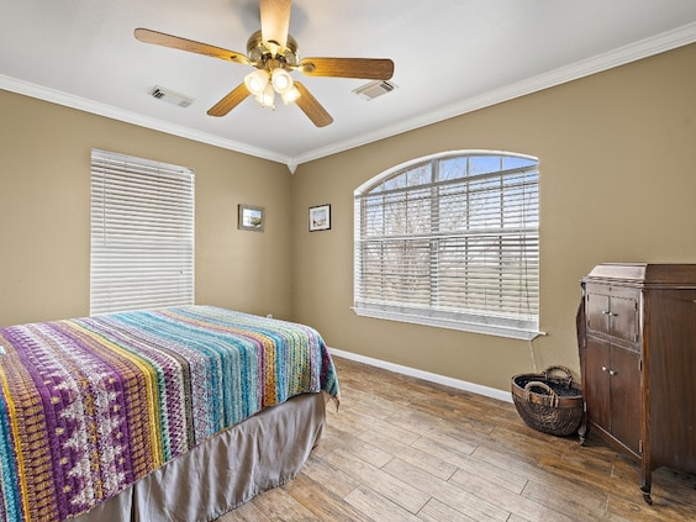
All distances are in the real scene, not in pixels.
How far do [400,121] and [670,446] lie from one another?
310 centimetres

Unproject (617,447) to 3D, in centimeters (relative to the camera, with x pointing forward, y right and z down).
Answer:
(195, 152, 105)

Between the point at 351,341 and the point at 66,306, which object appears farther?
the point at 351,341

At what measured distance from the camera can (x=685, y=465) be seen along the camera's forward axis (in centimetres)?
174

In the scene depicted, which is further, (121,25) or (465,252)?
(465,252)

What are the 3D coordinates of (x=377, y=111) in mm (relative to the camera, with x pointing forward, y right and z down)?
(3215, 270, -1420)

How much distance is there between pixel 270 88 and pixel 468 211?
2.06 meters

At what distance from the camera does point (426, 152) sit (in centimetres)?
340

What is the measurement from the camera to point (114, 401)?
122cm

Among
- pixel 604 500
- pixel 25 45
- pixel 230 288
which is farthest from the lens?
pixel 230 288

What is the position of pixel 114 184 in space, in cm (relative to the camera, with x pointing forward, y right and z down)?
(312, -222, -72)

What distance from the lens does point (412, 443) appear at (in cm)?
222

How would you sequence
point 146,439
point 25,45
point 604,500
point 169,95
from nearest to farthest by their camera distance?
point 146,439
point 604,500
point 25,45
point 169,95

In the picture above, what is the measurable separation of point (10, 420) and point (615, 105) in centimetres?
357

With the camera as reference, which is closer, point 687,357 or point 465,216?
point 687,357

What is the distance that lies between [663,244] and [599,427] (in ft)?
4.06

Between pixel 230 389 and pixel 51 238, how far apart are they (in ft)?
7.89

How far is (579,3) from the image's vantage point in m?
1.89

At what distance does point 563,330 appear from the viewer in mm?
2616

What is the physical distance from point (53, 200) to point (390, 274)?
3.18 meters

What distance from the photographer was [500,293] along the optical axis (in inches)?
116

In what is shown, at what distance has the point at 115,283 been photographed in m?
3.15

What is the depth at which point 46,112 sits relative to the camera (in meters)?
2.73
